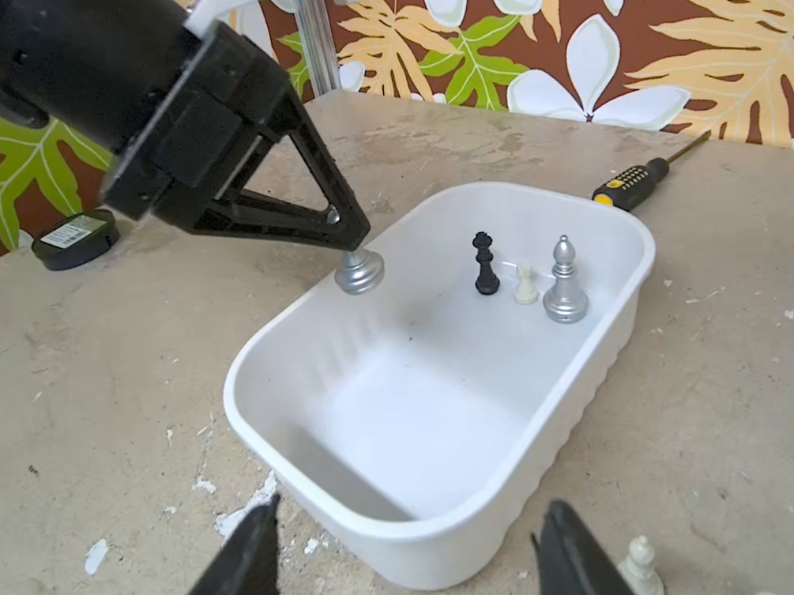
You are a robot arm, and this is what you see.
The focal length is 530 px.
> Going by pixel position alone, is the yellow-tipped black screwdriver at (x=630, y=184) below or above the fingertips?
In the shot, the yellow-tipped black screwdriver at (x=630, y=184) is above the fingertips.
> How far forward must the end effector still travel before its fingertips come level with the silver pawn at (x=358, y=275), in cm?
Approximately 16.0cm.
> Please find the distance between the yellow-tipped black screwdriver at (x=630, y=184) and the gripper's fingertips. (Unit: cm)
Around 40.1cm to the yellow-tipped black screwdriver at (x=630, y=184).
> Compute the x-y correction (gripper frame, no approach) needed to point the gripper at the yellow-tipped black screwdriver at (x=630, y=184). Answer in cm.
Shift 18.3cm to the right and 7.8cm down.
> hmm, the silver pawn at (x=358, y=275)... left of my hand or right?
The silver pawn at (x=358, y=275)? left.
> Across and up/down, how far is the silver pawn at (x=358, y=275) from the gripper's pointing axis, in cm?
Go 2.5cm to the left and 4.7cm down.
